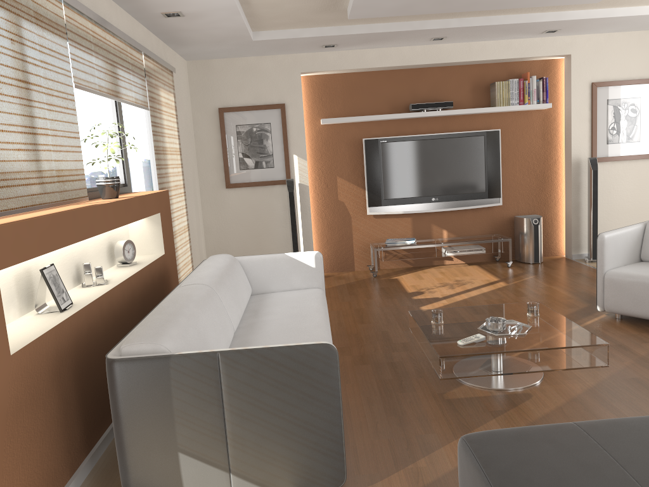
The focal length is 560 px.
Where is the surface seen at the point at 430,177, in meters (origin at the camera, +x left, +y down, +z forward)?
(-1.23, -0.76, 6.53)

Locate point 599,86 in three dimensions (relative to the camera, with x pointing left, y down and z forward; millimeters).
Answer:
(-3059, -1746, 6257)

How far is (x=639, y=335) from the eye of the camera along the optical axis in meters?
3.91

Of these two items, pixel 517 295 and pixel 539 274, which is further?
pixel 539 274

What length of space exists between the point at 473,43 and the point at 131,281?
15.1 feet

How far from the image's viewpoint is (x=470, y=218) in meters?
6.71

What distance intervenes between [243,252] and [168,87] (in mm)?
2081

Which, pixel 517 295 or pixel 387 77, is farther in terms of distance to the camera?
pixel 387 77

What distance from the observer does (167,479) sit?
222 centimetres

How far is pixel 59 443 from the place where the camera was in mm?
2380

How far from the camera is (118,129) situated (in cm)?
440

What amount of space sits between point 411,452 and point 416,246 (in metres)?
3.87

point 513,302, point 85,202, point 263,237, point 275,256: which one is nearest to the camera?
point 85,202

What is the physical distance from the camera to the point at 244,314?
149 inches

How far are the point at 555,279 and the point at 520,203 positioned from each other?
1355 mm

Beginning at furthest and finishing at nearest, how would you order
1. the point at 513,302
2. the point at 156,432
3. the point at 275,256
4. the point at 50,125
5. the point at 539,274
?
the point at 539,274
the point at 513,302
the point at 275,256
the point at 50,125
the point at 156,432

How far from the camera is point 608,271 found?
4234mm

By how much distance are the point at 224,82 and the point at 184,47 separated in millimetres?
775

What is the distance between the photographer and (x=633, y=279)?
4.06 meters

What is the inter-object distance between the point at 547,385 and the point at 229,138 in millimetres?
4303

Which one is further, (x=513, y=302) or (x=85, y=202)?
(x=513, y=302)

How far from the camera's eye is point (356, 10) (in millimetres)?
4490

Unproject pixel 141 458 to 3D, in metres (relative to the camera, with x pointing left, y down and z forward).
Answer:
(0.72, 0.85, 2.21)
